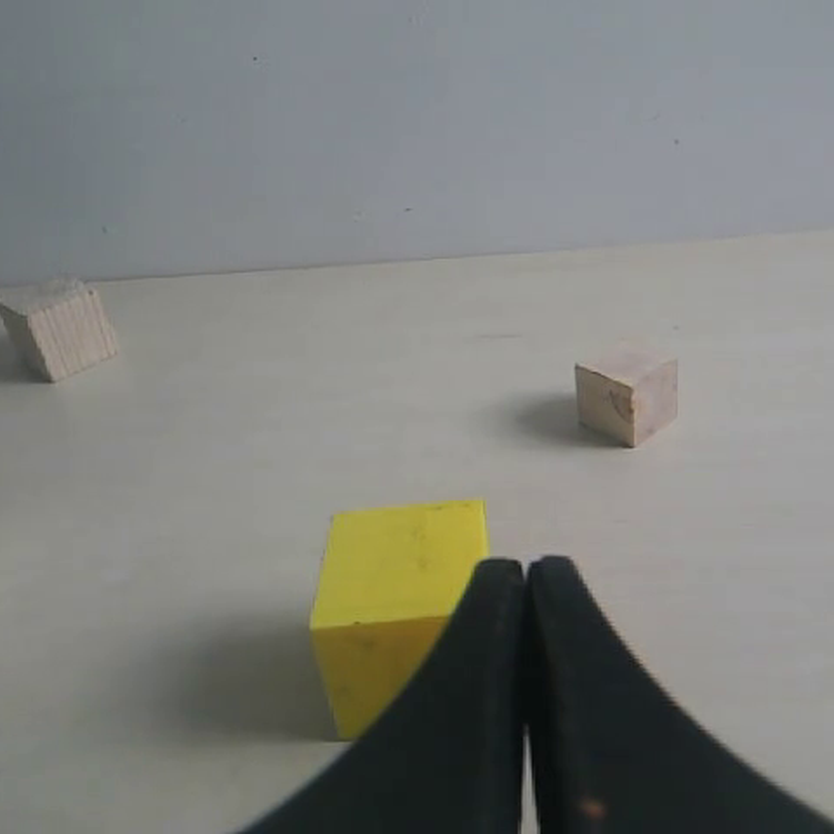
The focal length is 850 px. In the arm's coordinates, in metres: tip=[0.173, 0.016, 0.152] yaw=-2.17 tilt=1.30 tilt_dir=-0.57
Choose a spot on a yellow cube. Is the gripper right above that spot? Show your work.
Yellow cube: at (400, 563)
Where the gripper would land: below the picture
Gap right in the picture ≈ -0.052 m
Gap up in the picture ≈ 0.135 m
Picture right, in the arm's axes = (cos(yaw), sin(yaw)) = (cos(-2.17), sin(-2.17)) = (-0.564, -0.826)
Picture up, in the arm's axes = (-sin(yaw), cos(yaw)) = (0.826, -0.564)
Move = gap right × picture right + gap up × picture up = -0.052 × (-0.564, -0.826) + 0.135 × (0.826, -0.564) = (0.141, -0.033) m
Goal = tip + move = (0.173, 0.016) + (0.141, -0.033) = (0.314, -0.017) m
Distance to move = √(0.141² + (-0.033)²) = 0.145 m
Lined up (within 0.02 m)? 0.145 ≥ 0.02, so no
